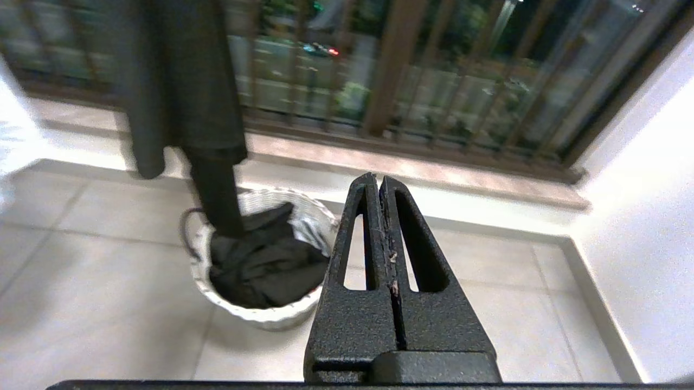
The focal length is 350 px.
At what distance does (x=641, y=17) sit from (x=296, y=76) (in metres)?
1.009

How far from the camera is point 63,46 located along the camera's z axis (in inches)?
42.48

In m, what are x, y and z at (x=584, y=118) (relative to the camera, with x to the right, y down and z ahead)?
(0.843, -0.272, 1.245)

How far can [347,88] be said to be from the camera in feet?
3.858

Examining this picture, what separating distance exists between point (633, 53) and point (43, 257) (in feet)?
6.385

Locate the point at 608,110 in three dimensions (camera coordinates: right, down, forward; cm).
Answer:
(86.9, -28.3, 116.5)

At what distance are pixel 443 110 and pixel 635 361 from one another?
1042 millimetres

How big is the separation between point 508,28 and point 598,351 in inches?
45.22

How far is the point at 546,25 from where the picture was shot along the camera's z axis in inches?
38.58

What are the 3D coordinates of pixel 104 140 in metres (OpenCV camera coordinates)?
(-0.884, -0.195, 1.251)

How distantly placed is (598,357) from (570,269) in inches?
13.81

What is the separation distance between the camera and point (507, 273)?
54.08 inches

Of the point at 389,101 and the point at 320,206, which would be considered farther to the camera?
the point at 389,101

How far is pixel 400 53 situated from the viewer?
1.056 metres

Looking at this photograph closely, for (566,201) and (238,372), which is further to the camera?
(566,201)

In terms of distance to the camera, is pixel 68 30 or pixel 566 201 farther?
pixel 566 201

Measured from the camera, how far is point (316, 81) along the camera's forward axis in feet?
3.793

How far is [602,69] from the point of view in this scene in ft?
3.568

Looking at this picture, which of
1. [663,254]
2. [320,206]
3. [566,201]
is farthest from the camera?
[566,201]

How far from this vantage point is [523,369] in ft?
3.730

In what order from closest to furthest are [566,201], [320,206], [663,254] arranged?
[320,206]
[663,254]
[566,201]

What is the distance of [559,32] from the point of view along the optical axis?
99.5cm

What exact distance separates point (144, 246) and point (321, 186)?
2.113 feet
